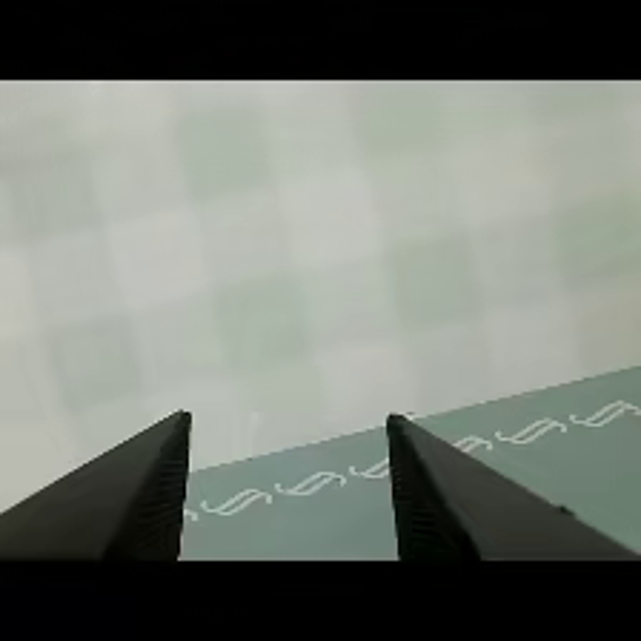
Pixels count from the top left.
[request] How far back from the lens is the point at 568,479? Tell me briefly.
[reply] Somewhere near 12.3 in.
[request] Find the real distance, not the image one, between the point at 319,138 and the point at 333,198. Tell me briefly.
[reply] Approximately 1.0 in.
[request] what depth is the point at 616,104 at
Tell me briefly.
[reply] Maybe 11.8 in.
[request] What is the distance between the camera and the point at 333,198? Answer in a sentence.
[reply] It's 11.8 in away.
